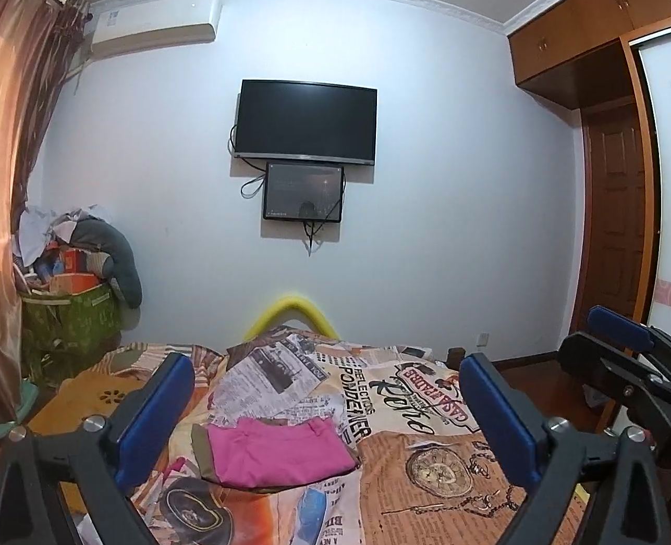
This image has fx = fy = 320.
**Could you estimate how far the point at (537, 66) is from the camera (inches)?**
About 57.2 inches

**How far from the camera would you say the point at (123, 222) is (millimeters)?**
About 1493 millimeters

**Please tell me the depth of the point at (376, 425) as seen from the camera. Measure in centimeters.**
About 62.4 centimeters

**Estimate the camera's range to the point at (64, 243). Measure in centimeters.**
About 121.8 centimeters

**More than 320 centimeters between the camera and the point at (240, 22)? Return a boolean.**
False

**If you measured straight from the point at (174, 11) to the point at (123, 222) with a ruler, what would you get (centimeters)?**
About 128.8 centimeters

